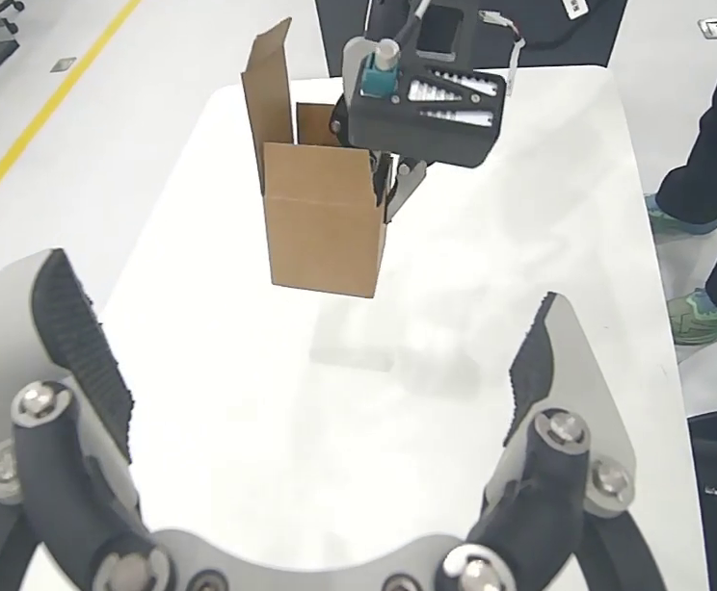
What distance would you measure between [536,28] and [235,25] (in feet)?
5.313

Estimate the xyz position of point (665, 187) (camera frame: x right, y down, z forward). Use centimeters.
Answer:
(77.5, -27.4, 121.7)

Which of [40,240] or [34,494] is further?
[40,240]

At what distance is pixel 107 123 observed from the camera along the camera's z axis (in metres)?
1.866

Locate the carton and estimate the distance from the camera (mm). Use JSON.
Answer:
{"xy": [319, 211], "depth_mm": 313}

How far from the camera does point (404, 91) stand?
0.209m

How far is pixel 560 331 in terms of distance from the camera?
113mm

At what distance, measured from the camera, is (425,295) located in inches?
19.29

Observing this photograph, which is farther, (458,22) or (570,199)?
(570,199)

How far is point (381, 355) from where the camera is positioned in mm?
463

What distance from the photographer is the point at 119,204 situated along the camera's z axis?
158.8 centimetres

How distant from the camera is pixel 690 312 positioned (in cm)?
109.5

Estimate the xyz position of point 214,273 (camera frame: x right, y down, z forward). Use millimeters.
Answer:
(-173, -26, 541)

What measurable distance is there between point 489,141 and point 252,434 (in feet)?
1.127

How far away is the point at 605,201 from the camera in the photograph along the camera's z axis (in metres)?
0.520

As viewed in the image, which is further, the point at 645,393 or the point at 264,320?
the point at 264,320

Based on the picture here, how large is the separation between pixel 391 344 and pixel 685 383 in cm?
60.0

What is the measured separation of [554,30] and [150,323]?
3.834ft
